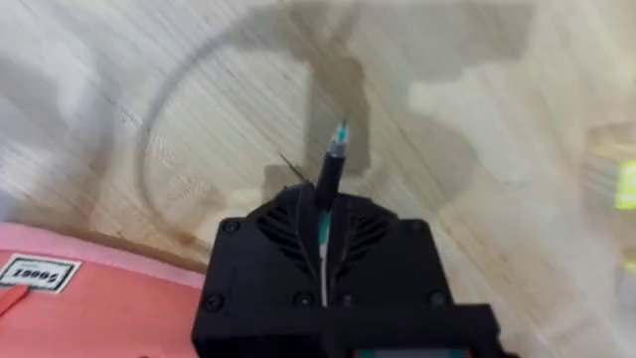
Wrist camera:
**Determine whether pixel (x=403, y=182) is positioned at a distance of less than 20 inches from the camera.**
yes

**how far away is pixel (x=149, y=104) from the camera in this shot
Use inches.**
The z-distance from the camera to pixel (x=149, y=104) is 8.2 inches.

**Is pixel (x=583, y=294) less than 8 inches out from the lens?**
no

**How far is pixel (x=450, y=244) from me, looking through this camera (inches)?**
The image puts pixel (x=450, y=244) at a depth of 9.9 inches.

**Where along the depth axis is pixel (x=590, y=115), counting from the camera (inches)?**
The camera is separated from pixel (x=590, y=115) by 8.9 inches.

